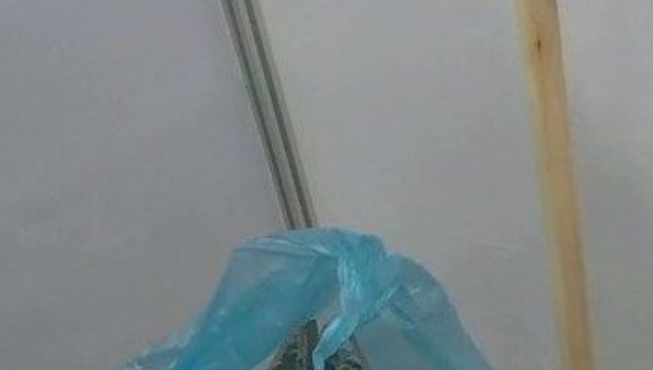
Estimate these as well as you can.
Question: Let me know whether the spot at pixel (213, 92) is farther from the camera than 0.4 metres. Write 1 for yes and 0 for no.
Answer: 1

Question: I'm trying to tell which is farther from the camera, the spot at pixel (397, 41) or the spot at pixel (343, 181).
Answer: The spot at pixel (343, 181).

Question: Compute the depth of the spot at pixel (283, 6) in camera coordinates. Give it in m.
Answer: ~0.895 metres.

